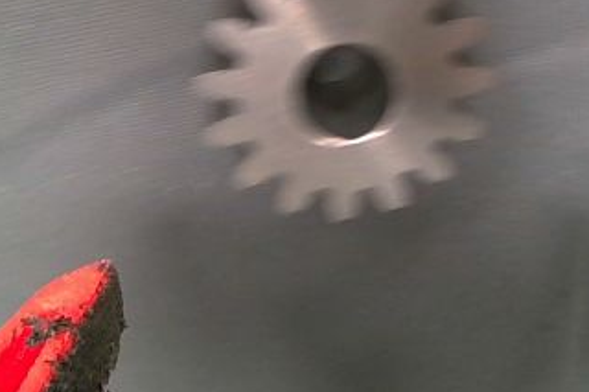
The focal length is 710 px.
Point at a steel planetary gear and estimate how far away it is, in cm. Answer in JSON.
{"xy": [345, 83], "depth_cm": 10.6}
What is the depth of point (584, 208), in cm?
13.8
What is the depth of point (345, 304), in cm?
14.3
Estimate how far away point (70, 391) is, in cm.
7.7
